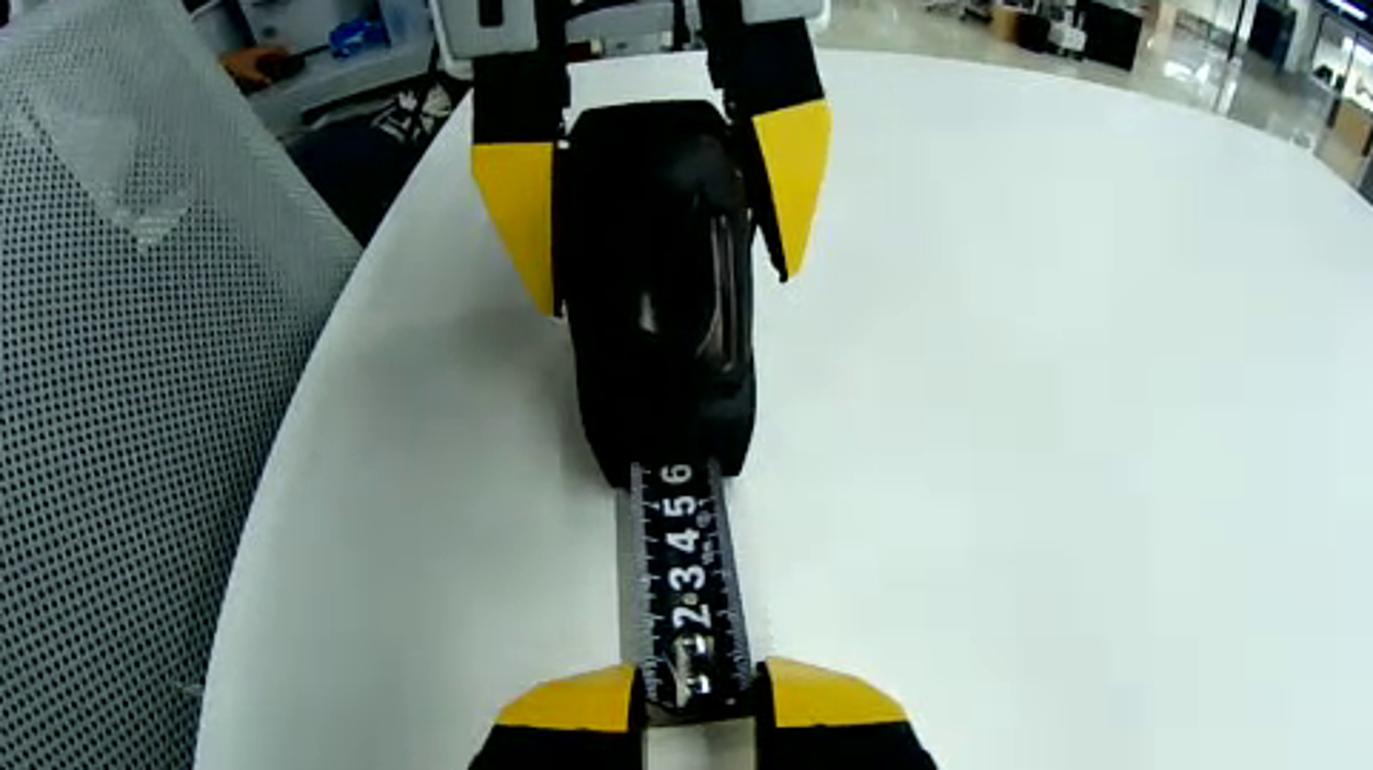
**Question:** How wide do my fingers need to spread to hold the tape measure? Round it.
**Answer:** 1 inch

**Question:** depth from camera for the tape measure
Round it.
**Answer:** 5 inches

